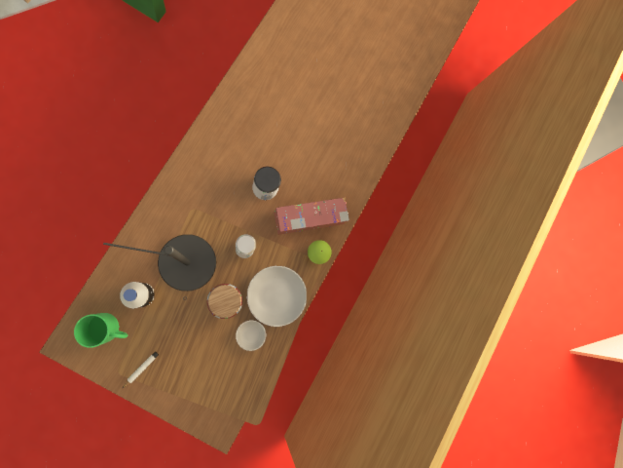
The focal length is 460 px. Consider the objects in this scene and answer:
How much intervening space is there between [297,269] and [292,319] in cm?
14.6

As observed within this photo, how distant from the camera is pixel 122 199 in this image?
6.197ft

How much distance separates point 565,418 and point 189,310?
180.8 cm

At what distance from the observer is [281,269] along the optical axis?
130.9cm

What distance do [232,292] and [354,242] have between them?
0.959 m

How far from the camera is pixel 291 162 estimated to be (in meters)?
1.385

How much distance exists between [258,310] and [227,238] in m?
0.225

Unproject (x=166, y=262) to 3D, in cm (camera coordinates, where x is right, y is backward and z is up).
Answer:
(-40.0, -127.3, -7.9)

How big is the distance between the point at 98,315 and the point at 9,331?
890 mm

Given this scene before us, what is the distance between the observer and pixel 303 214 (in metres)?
1.297

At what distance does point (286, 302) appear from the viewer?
1323mm

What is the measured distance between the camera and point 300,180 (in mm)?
1382

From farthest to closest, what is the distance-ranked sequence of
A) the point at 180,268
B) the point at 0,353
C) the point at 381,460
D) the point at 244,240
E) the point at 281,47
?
the point at 0,353 > the point at 281,47 > the point at 180,268 > the point at 244,240 > the point at 381,460

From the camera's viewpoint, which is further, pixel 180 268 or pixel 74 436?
pixel 74 436

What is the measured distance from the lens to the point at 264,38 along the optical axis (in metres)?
1.421

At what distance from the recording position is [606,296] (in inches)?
86.72

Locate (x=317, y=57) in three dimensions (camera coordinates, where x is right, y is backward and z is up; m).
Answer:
(0.020, -1.443, 0.554)

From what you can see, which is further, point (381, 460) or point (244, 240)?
point (244, 240)

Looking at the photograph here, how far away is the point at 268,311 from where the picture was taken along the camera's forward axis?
1.310 m

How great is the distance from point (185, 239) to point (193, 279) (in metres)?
0.114

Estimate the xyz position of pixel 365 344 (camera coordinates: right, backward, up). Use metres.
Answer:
(0.184, -1.564, -0.376)

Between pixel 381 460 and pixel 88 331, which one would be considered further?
pixel 88 331

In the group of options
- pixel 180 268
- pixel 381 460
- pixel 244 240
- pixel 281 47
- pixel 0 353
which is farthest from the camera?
pixel 0 353
